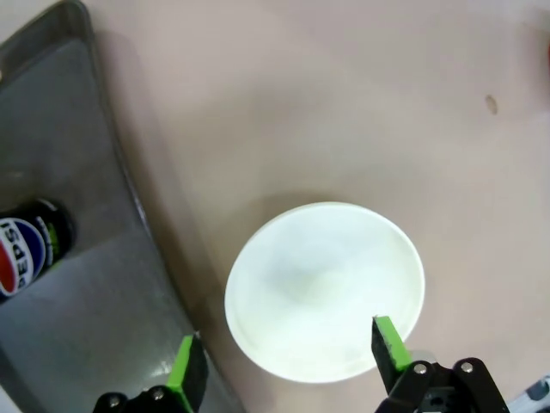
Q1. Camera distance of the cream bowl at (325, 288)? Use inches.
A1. 7.5 in.

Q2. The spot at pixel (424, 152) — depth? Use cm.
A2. 19.3 cm.

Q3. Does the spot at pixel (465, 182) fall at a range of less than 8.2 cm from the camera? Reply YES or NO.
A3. NO.

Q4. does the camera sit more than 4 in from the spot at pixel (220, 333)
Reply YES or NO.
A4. YES.

